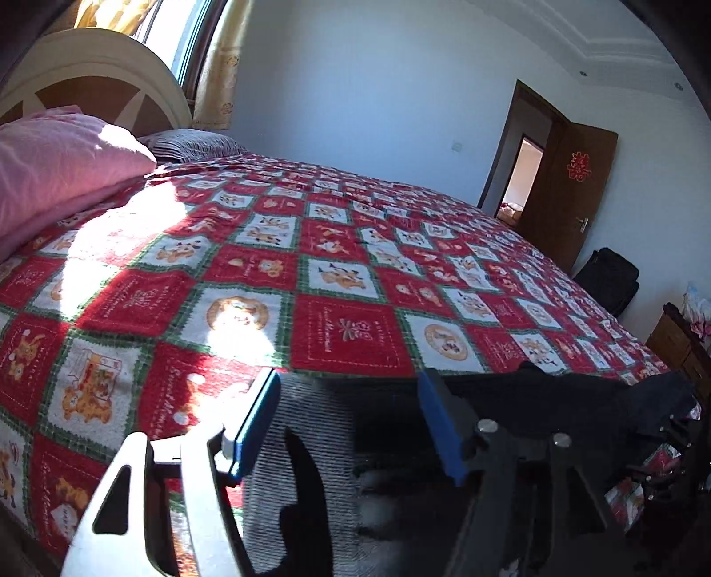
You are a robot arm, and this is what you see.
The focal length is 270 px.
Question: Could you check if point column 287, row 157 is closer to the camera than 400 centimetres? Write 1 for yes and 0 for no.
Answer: 1

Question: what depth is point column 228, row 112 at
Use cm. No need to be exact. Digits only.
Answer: 130

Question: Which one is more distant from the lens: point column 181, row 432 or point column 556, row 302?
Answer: point column 556, row 302

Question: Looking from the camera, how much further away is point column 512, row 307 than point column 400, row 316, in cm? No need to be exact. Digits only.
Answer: 12

